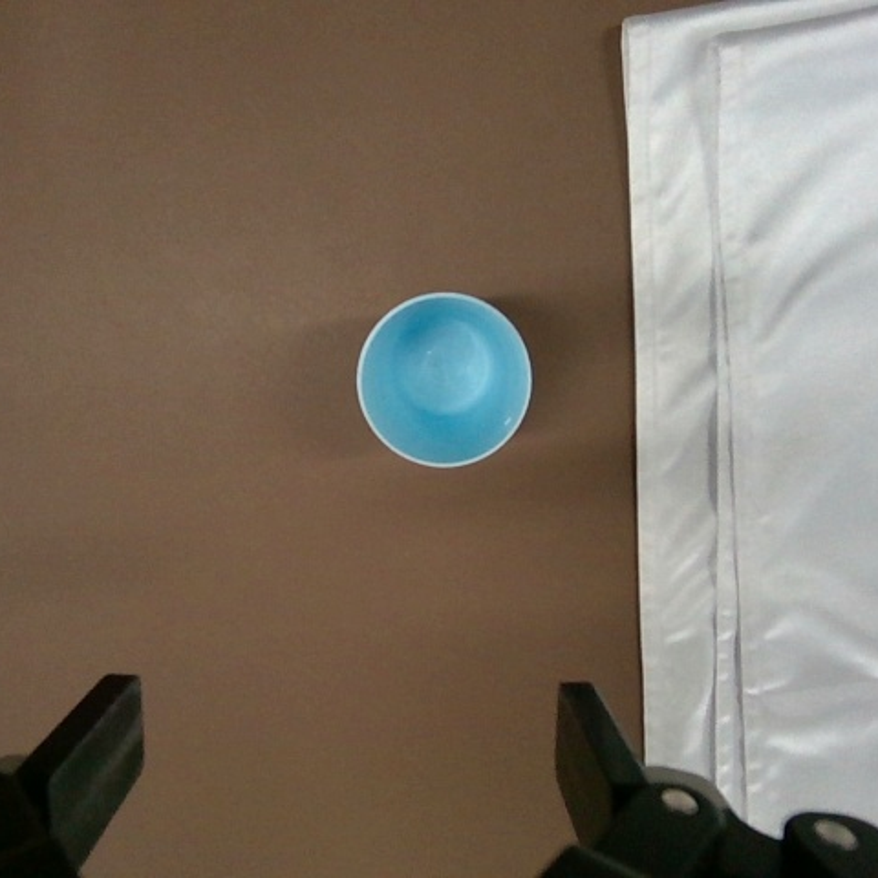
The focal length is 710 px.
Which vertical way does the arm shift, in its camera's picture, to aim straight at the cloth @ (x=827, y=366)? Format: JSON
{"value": "up"}
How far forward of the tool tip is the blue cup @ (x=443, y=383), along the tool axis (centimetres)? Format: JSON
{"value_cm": 23.4}
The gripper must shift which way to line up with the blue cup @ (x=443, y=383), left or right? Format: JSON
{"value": "right"}
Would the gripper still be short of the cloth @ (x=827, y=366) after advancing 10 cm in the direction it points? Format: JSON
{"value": true}
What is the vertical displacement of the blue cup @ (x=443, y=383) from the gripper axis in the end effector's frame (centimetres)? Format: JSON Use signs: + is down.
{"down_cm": -7.7}
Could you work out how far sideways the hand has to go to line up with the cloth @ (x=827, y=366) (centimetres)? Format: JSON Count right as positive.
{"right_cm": 24.0}
